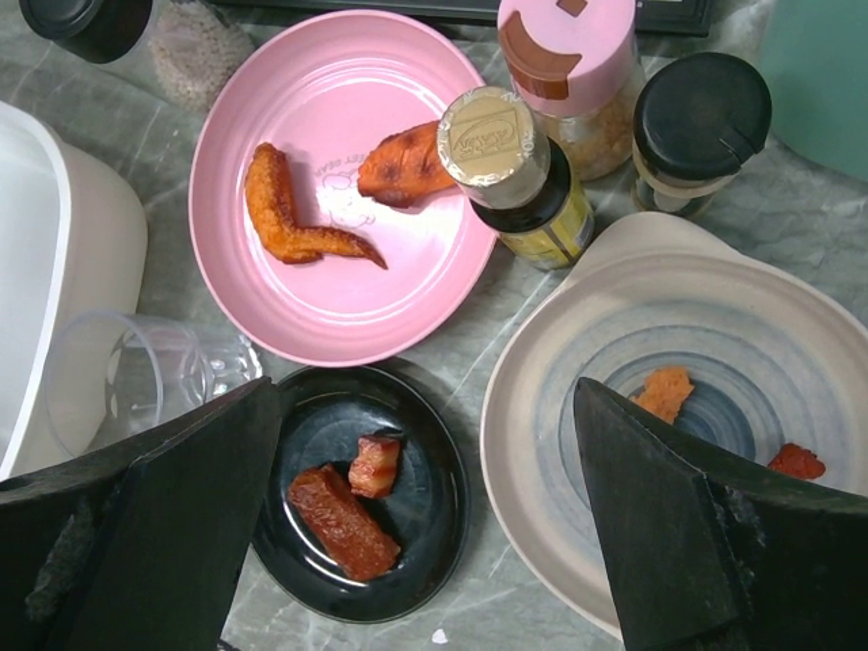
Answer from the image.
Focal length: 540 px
Q: As a diptych made by cutting this image in two, which panel omits the pink-lidded shaker @ x=570, y=69, left or right?
A: Left.
Q: Is less or more of the pink-lidded shaker @ x=570, y=69 found on the photo's left half than on its right half?
A: Less.
Q: Suppose the black-lidded jar @ x=699, y=129 leans over sideways onto the gold-capped sauce bottle @ x=522, y=178. Which side of the black-lidded jar @ x=699, y=129 should be propped, left or right, camera's view?
A: Left.
Q: If this photo were flipped left-to-right, would the black-lidded jar @ x=699, y=129 be to the left or right of the gold-capped sauce bottle @ x=522, y=178?
A: Left.
